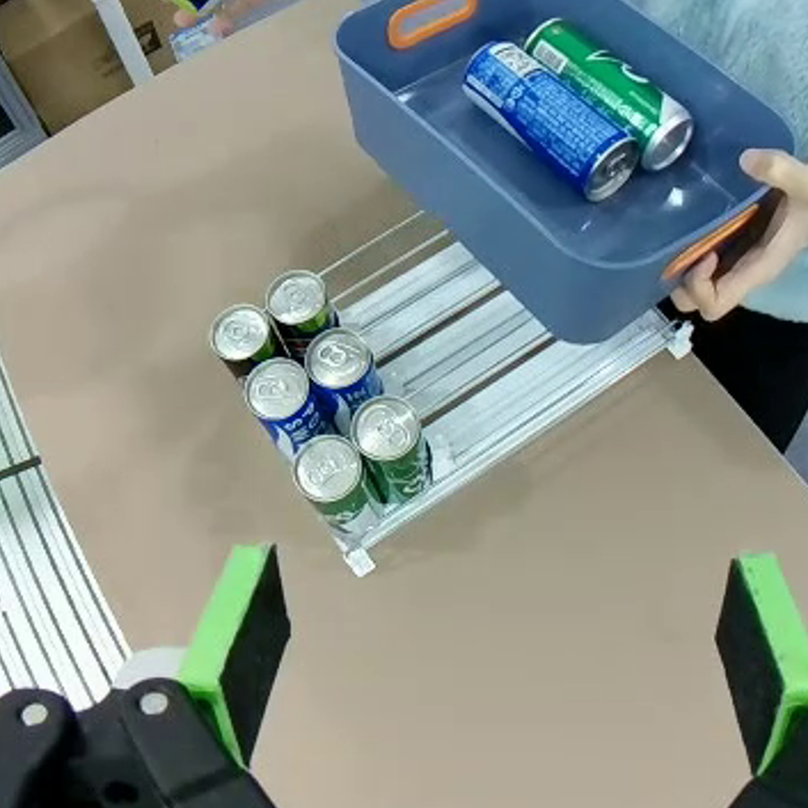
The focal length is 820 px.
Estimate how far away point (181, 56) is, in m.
2.071
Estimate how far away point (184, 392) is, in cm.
77.6
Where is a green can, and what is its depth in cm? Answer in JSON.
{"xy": [598, 74], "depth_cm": 54.7}
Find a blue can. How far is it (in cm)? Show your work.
Pixel: (593, 154)
Opposite edges: (528, 145), (572, 92)
Apparent span = √((572 - 528)² + (145 - 92)²) = 69 px
True span ≈ 4.7 cm
Distance = focal length × true span / apparent span = 820 × 4.7 / 69 = 55.9 cm
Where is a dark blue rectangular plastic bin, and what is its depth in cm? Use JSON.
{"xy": [584, 264], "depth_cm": 44.7}
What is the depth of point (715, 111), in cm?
54.3
